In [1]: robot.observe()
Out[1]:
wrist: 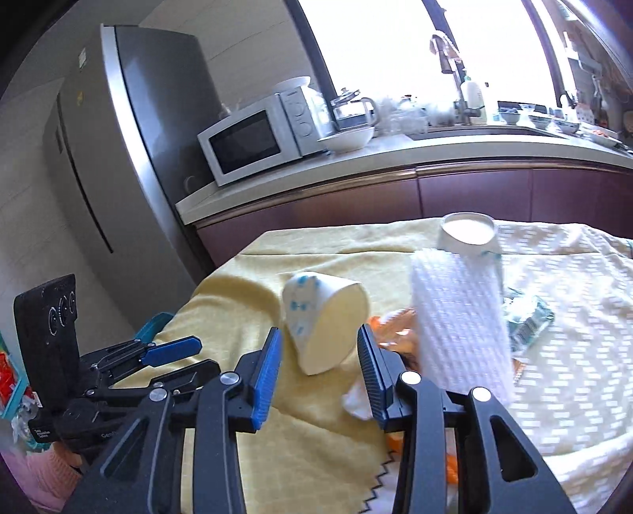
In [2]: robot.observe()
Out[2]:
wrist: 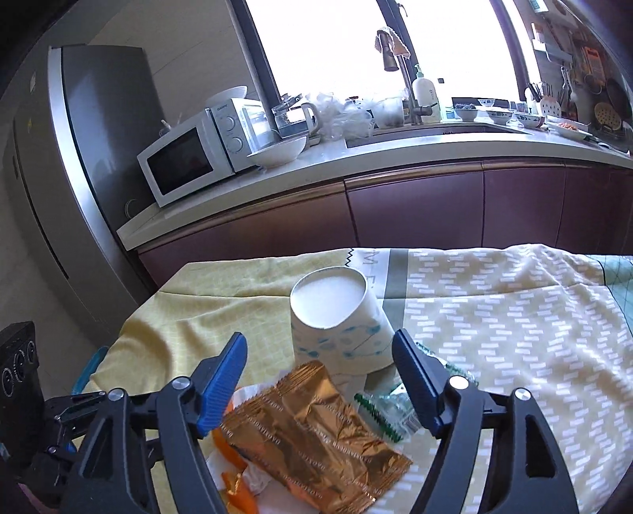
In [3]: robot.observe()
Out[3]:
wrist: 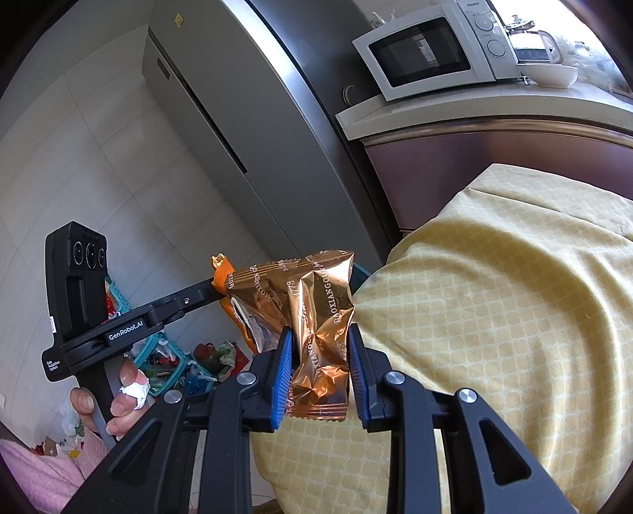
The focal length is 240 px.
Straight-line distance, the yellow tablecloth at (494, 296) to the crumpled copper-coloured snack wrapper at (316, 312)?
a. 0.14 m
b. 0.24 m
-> a
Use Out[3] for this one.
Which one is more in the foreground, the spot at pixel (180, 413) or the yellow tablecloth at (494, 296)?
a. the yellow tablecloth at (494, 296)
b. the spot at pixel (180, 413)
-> b
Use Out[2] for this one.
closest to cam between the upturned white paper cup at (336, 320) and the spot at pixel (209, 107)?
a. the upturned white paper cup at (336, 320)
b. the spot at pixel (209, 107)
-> a
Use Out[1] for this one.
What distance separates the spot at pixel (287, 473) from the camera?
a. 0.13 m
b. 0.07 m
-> a
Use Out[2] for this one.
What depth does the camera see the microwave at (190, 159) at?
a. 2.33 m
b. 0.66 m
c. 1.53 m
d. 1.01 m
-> b
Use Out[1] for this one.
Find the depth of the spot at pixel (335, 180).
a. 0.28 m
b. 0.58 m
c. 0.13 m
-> b
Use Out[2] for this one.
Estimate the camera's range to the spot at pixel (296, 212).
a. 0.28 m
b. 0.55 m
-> b
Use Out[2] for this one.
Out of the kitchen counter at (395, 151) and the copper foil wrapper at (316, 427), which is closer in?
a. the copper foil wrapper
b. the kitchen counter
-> a
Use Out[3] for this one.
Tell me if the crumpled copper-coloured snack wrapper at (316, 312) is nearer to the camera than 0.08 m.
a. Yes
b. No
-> b
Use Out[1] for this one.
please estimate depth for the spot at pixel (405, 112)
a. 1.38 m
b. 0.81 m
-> b
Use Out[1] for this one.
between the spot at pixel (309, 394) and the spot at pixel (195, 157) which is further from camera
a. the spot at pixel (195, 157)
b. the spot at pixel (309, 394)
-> a
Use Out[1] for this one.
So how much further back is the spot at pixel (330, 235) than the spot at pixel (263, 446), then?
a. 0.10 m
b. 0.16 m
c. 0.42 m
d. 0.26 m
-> d
